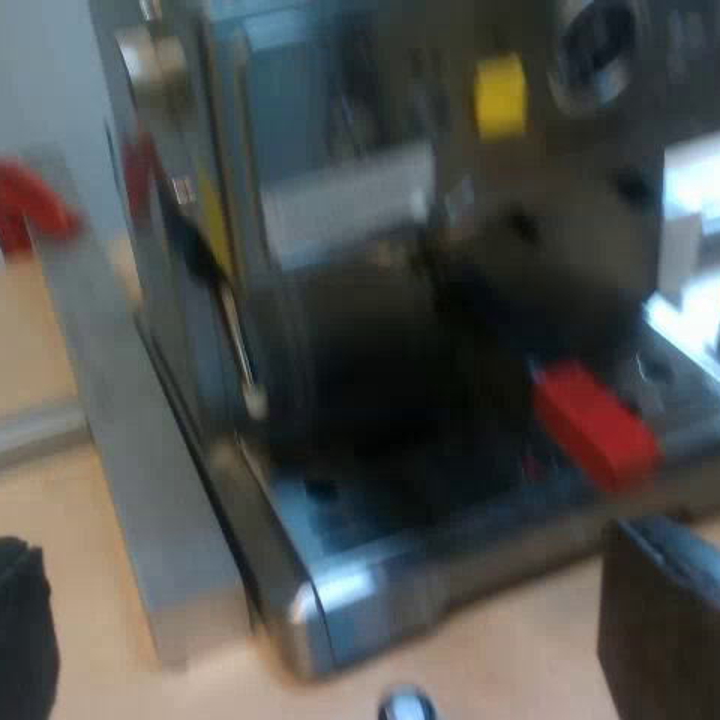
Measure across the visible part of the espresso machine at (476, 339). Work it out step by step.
Real size ≈ 35.2 cm
Edges: (144, 339), (687, 339)
Size in the image = 687 − 144 = 543 px
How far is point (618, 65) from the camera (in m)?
0.35
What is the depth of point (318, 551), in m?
0.46
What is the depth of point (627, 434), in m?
0.32
